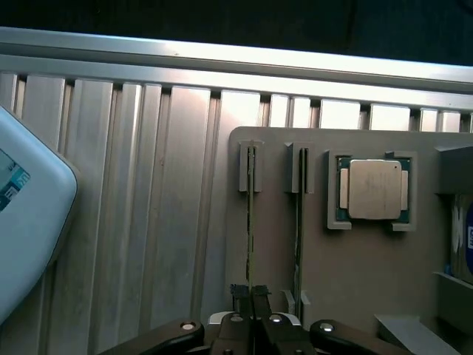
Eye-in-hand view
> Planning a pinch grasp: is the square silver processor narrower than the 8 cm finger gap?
yes
